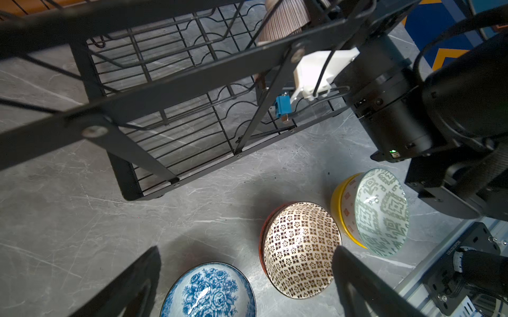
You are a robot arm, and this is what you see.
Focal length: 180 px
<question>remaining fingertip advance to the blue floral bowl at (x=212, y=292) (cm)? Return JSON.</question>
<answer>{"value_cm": 9.2}</answer>
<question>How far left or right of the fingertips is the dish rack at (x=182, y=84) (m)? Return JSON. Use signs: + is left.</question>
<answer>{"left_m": 0.027}</answer>
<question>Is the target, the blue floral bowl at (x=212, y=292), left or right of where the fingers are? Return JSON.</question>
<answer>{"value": "left"}</answer>
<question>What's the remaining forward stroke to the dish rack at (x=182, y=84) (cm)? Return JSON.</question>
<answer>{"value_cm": 1.9}</answer>
